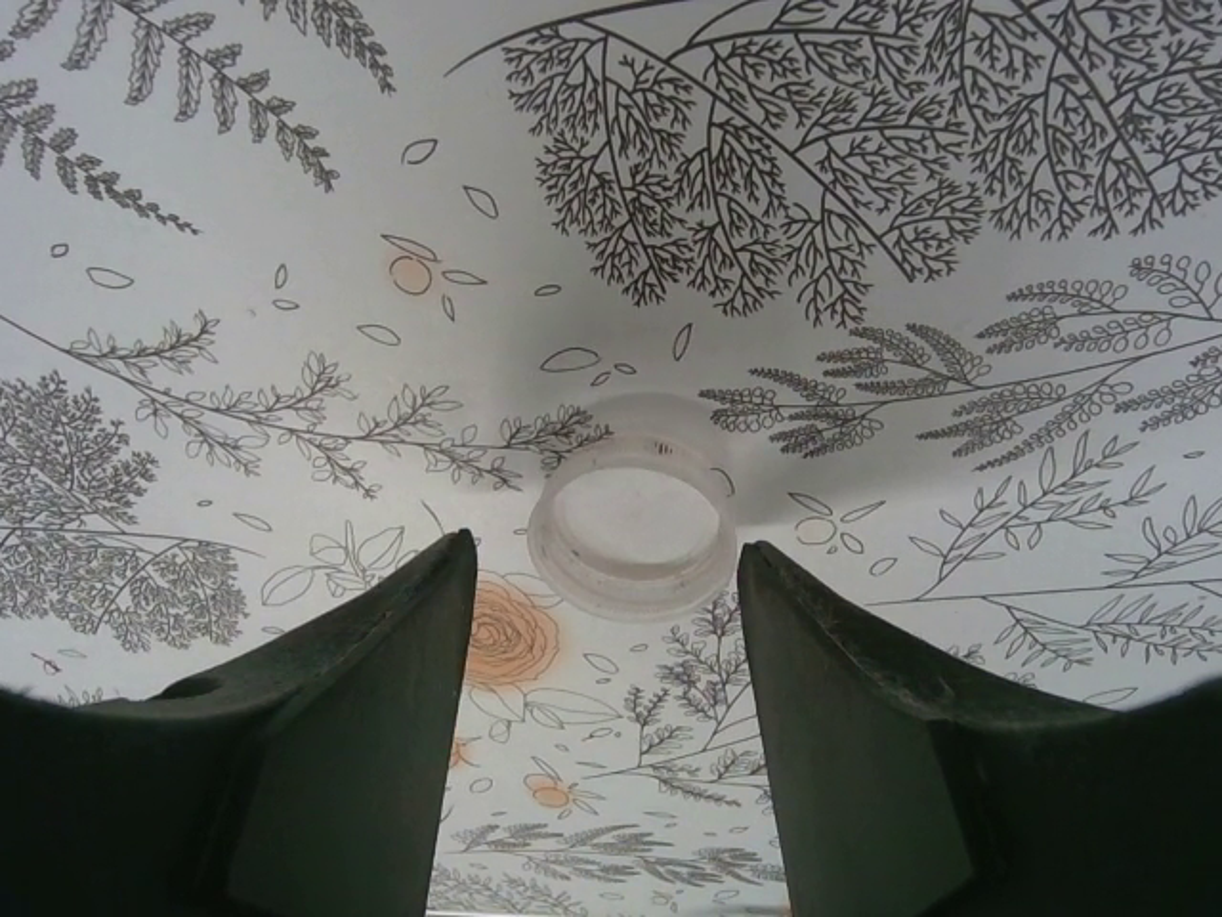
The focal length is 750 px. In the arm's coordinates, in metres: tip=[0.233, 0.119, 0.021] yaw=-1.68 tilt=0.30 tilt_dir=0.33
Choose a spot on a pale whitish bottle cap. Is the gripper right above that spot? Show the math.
Pale whitish bottle cap: pixel (631, 530)
Spot straight below the gripper: (614, 515)
Gap right in the picture: about 0.003 m
Gap up in the picture: about -0.004 m
Picture right, in the arm's axes = (cos(yaw), sin(yaw)) = (cos(-1.68), sin(-1.68)) = (-0.109, -0.994)
Picture up, in the arm's axes = (-sin(yaw), cos(yaw)) = (0.994, -0.109)
Move = gap right * picture right + gap up * picture up = 0.003 * (-0.109, -0.994) + (-0.004) * (0.994, -0.109) = (-0.004, -0.003) m
Target = tip + move = (0.233, 0.119) + (-0.004, -0.003) = (0.229, 0.116) m
Distance to move = sqrt((-0.004)^2 + (-0.003)^2) = 0.005 m
Lined up (within 0.02 m)? 0.005 < 0.02, so yes
